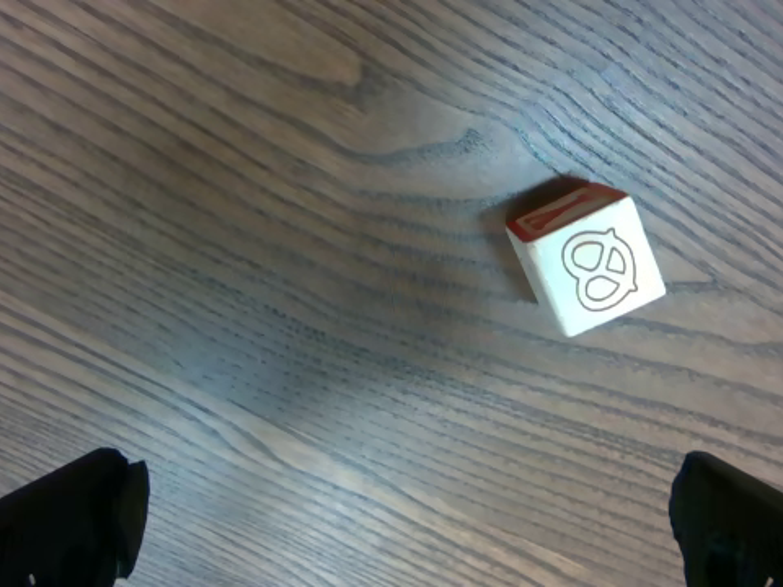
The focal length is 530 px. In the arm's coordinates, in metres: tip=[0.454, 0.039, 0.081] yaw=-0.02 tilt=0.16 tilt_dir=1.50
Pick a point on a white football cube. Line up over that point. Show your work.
White football cube: pixel (578, 238)
Going straight down, the gripper lands at: (385, 319)
Error right in the picture ≈ 0.049 m
Error up in the picture ≈ 0.035 m
Picture right, in the arm's axes = (cos(yaw), sin(yaw)) = (cos(-0.02), sin(-0.02)) = (1.000, -0.020)
Picture up, in the arm's axes = (-sin(yaw), cos(yaw)) = (0.020, 1.000)
Move = error right × picture right + error up × picture up = 0.049 × (1.000, -0.020) + 0.035 × (0.020, 1.000) = (0.050, 0.034) m
Target = tip + move = (0.454, 0.039) + (0.050, 0.034) = (0.504, 0.073) m
Length of the move = √(0.050² + 0.034²) = 0.060 m
Lined up before moving (within 0.02 m)? 0.060 ≥ 0.02, so no
